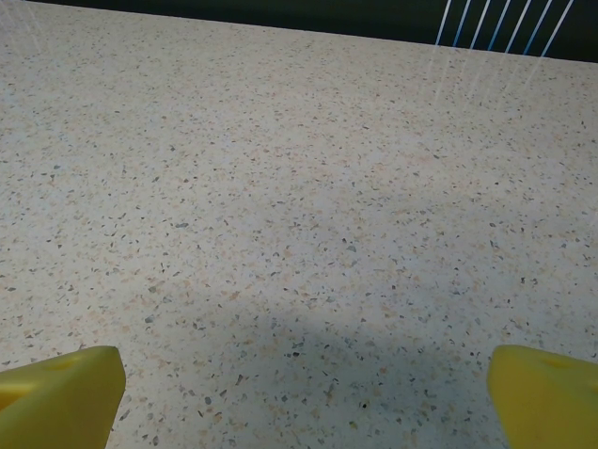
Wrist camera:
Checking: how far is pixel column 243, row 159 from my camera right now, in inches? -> 10.2
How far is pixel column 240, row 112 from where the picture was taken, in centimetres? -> 29.7
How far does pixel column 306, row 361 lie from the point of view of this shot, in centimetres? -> 17.0
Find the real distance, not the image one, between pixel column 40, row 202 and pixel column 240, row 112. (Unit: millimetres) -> 154
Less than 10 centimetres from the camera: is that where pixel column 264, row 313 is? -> Nope.
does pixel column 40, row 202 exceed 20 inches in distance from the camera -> Nope.
